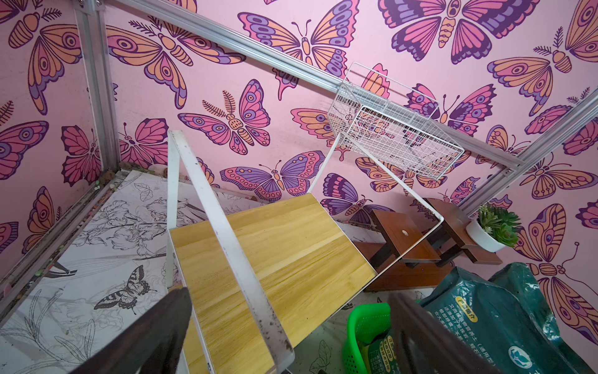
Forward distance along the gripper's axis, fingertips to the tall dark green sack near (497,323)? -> 4 inches.
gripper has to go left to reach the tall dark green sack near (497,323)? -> No.
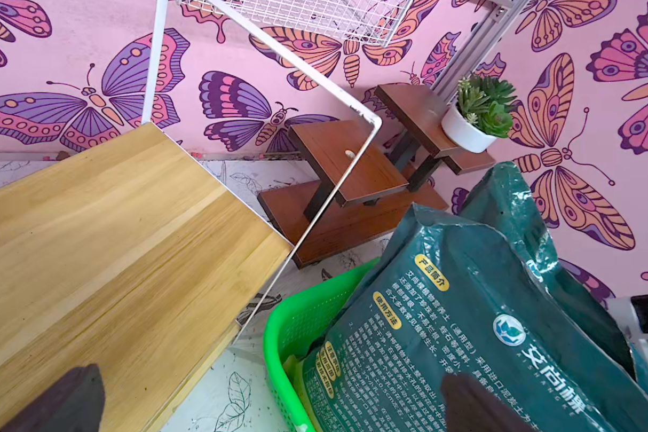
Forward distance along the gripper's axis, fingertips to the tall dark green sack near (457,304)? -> 5 inches.
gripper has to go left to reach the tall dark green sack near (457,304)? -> No.
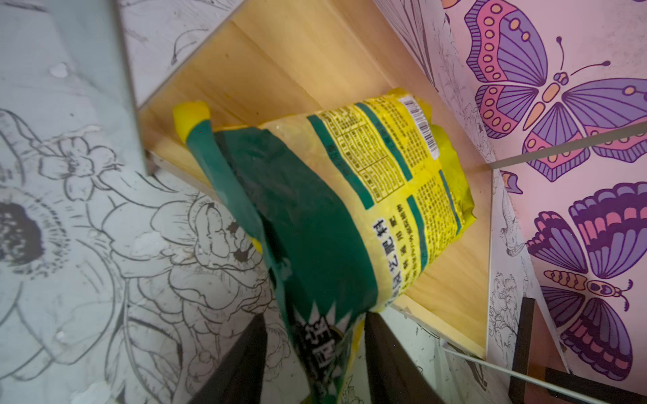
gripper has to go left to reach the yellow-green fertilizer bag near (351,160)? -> No.
